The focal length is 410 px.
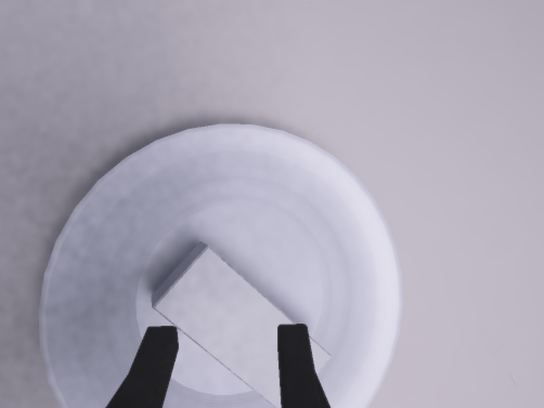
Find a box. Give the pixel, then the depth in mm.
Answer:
(228, 319), 180 mm

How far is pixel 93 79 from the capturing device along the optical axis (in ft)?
0.643

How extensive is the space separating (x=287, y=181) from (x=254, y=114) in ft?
0.135

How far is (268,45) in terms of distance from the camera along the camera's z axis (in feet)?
0.730

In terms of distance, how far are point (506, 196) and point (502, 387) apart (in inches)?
4.90

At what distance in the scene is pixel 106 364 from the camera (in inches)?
7.23

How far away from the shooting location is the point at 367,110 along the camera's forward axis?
240 millimetres

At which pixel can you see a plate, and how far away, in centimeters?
[264, 234], 21.6 centimeters

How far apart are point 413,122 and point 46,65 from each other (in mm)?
199

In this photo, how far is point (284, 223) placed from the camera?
0.219 metres

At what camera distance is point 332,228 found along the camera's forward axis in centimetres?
22.0

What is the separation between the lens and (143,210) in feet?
0.625

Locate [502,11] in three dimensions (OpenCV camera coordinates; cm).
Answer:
(15.0, -12.5, 27.1)

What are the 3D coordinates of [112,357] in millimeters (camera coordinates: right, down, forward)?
(-73, 70, 186)

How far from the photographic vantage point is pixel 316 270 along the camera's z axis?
0.224m

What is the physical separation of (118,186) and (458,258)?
204 mm
